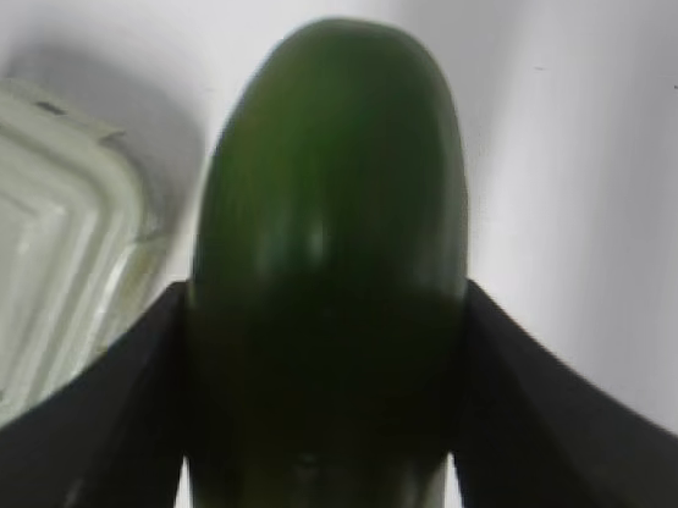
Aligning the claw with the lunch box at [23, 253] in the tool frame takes 113 mm to the left and 45 mm down.
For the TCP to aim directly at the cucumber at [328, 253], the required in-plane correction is 1 mm to the right and 30 mm up.
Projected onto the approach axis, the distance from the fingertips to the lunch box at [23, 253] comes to 107 mm.
